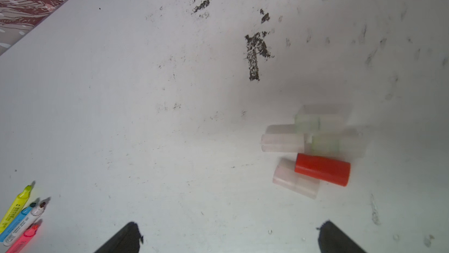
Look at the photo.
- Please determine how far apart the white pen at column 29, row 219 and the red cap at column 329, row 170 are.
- around 17.7in
